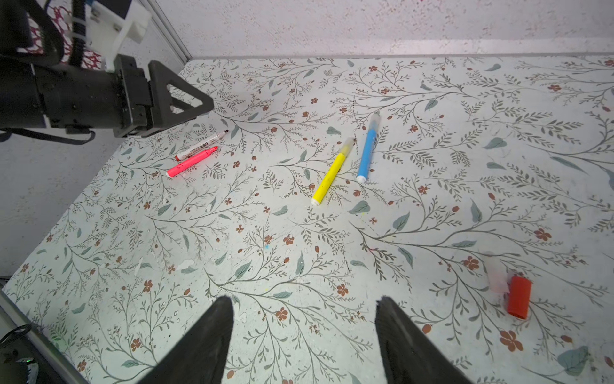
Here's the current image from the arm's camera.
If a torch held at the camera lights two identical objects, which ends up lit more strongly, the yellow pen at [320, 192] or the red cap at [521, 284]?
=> the red cap
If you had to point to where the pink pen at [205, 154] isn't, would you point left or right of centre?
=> right
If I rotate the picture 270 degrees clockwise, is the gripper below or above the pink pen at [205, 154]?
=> above
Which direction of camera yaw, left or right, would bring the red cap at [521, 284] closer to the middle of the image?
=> right
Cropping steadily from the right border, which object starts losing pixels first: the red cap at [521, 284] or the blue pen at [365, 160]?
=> the red cap
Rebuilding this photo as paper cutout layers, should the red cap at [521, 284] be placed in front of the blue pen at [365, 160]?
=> yes
